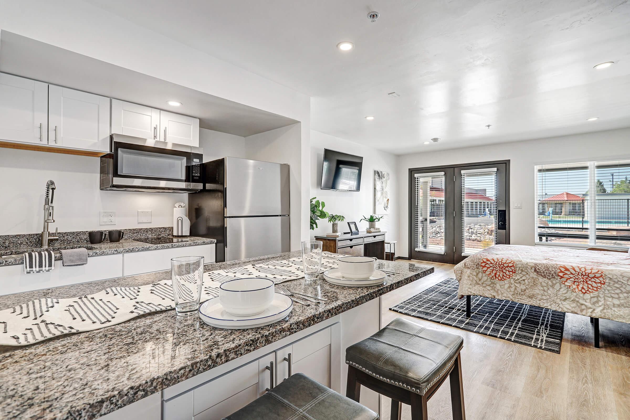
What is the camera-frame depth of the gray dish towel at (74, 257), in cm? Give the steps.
Edges: (62, 258), (87, 256)
Physical span across the view ≈ 16.7 cm
Span in the image = √((87 − 62)² + (258 − 256)²) = 25 px
Focal length ≈ 310 px
Depth = focal length × physical span / span in the image = 310 × 16.7 / 25 = 207.1 cm
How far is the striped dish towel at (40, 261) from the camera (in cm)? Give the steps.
Edges: (24, 261), (54, 261)
Physical span across the view ≈ 18.5 cm
Span in the image = 54 − 24 = 30 px
Depth = focal length × physical span / span in the image = 310 × 18.5 / 30 = 191.2 cm
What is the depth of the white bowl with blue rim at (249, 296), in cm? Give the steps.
Edges: (218, 296), (273, 296)
Physical span across the view ≈ 13.9 cm
Span in the image = 273 − 218 = 55 px
Depth = focal length × physical span / span in the image = 310 × 13.9 / 55 = 78.3 cm
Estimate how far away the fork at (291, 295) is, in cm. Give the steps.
Edges: (274, 287), (309, 304)
Physical span across the view ≈ 13.1 cm
Span in the image = √((309 − 274)² + (304 − 287)²) = 39 px
Depth = focal length × physical span / span in the image = 310 × 13.1 / 39 = 104.1 cm
